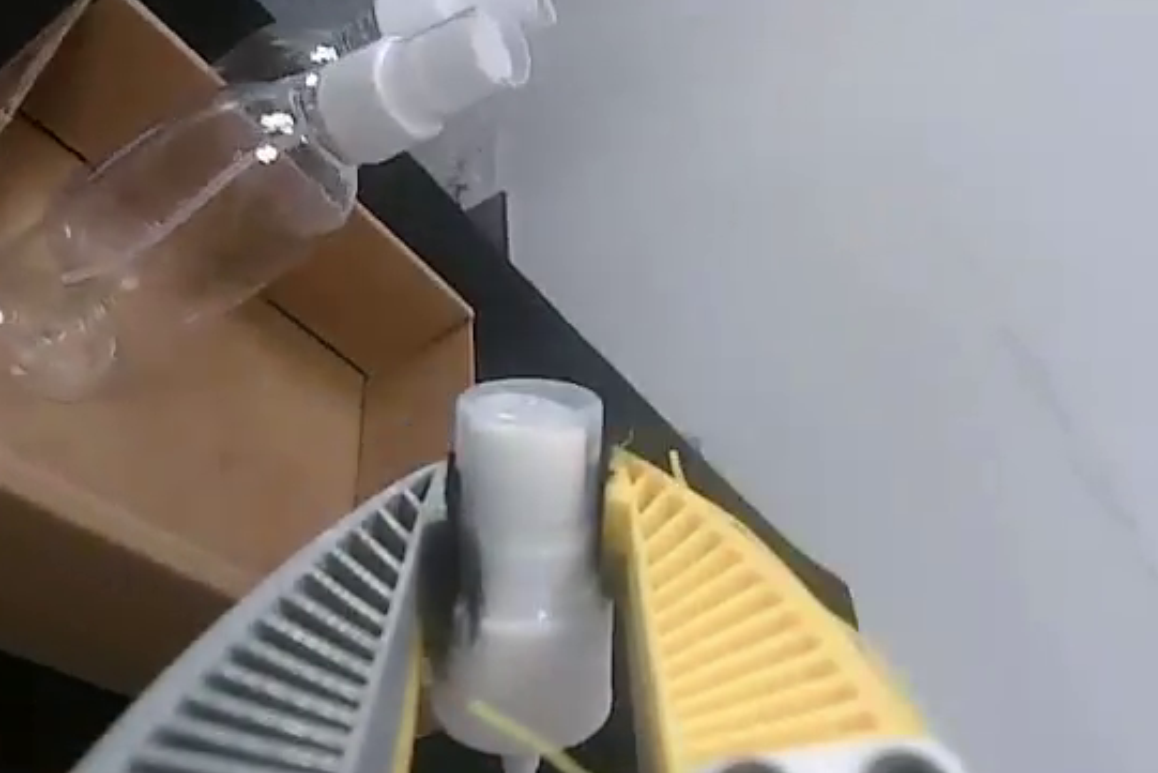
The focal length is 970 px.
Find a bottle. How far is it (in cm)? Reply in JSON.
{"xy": [163, 238], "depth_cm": 25.2}
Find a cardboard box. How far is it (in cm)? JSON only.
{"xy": [101, 523], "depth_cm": 18.1}
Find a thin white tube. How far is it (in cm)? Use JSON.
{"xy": [521, 769], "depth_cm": 13.4}
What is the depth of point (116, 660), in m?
0.21
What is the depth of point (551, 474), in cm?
12.0
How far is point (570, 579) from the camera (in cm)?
12.3
